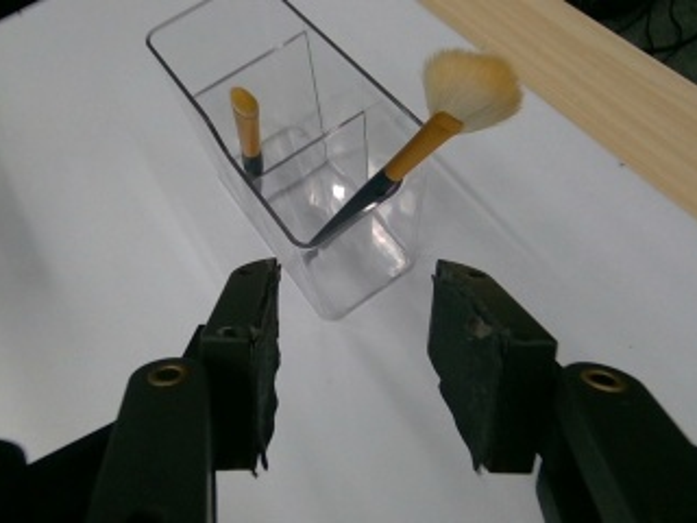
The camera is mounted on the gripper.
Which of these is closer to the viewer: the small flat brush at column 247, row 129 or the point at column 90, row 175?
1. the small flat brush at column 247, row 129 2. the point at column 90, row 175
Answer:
1. the small flat brush at column 247, row 129
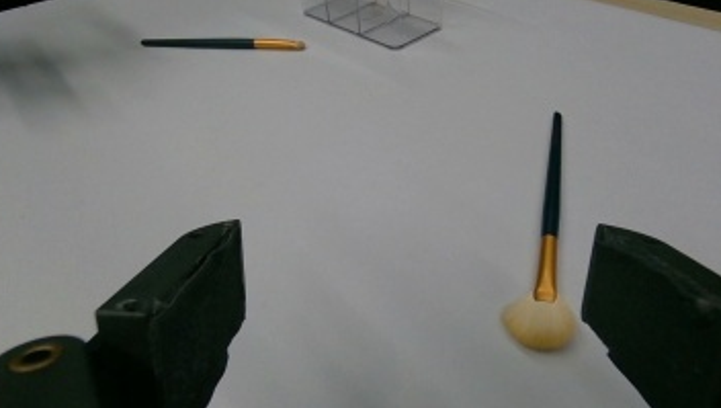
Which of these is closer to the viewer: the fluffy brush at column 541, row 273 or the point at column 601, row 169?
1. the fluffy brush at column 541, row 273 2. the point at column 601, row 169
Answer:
1. the fluffy brush at column 541, row 273
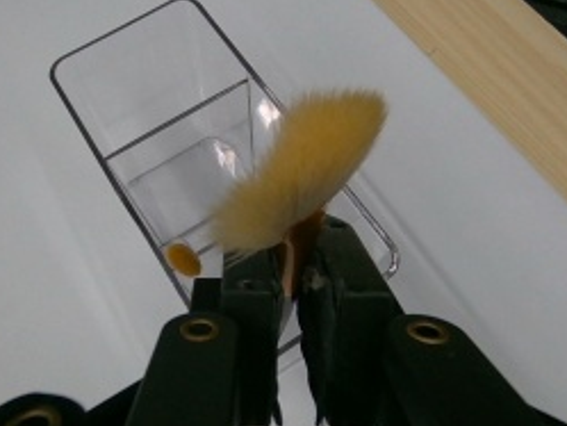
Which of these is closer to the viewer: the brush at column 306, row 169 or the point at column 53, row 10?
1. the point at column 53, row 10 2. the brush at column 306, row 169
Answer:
2. the brush at column 306, row 169
